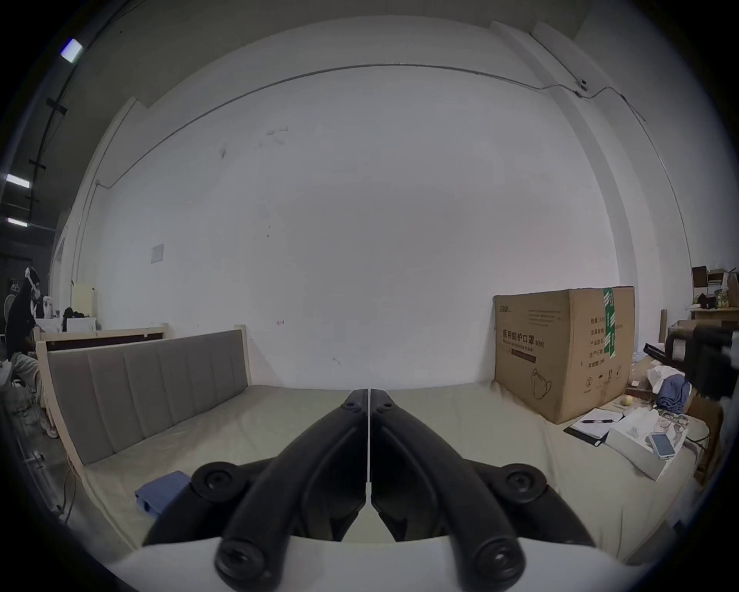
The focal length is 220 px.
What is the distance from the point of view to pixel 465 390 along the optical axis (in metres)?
1.010

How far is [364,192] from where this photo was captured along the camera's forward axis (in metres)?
1.231

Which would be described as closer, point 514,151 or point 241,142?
point 514,151

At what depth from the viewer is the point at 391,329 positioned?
1.183 metres

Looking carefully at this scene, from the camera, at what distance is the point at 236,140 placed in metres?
1.341

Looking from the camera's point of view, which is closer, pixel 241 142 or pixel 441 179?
pixel 441 179

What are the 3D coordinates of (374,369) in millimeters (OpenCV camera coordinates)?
(24, 407, 1178)

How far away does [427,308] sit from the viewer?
117.5cm

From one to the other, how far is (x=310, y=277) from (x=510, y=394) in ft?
4.085

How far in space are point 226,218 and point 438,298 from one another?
152.9 cm

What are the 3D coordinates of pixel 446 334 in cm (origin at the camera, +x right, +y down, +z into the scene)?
(42.5, 20.8, 116.0)

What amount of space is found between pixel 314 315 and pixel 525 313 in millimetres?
1094

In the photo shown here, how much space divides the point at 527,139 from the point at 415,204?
1.233 meters

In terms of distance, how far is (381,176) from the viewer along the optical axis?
1.228m

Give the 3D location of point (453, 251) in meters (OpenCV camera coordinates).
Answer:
(0.478, -0.258, 1.177)

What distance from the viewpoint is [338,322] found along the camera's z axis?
3.959 ft

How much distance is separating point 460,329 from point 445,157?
1107 mm

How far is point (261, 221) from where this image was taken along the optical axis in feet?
4.174

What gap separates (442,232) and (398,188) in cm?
37.7

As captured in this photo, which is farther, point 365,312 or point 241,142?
point 241,142

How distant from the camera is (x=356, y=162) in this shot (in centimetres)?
124.4
